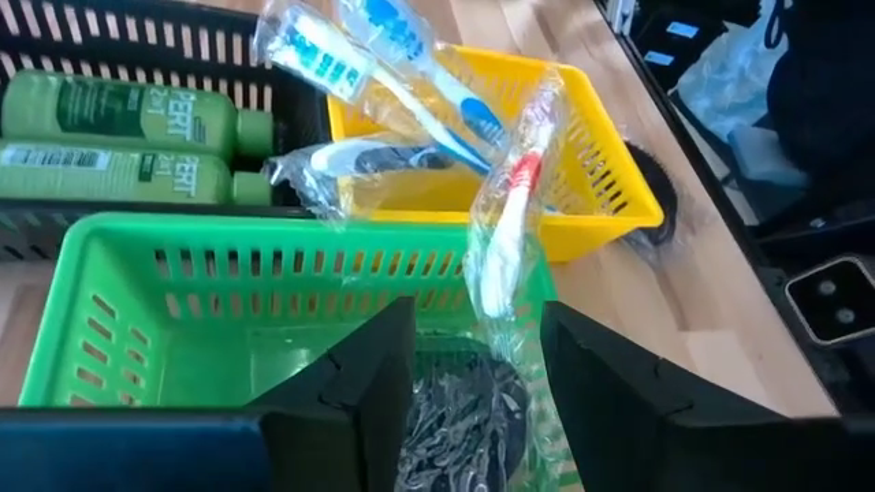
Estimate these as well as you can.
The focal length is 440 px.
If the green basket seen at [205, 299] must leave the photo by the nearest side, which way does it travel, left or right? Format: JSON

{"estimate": "left"}

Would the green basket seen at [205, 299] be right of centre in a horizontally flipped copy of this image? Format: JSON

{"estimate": "yes"}

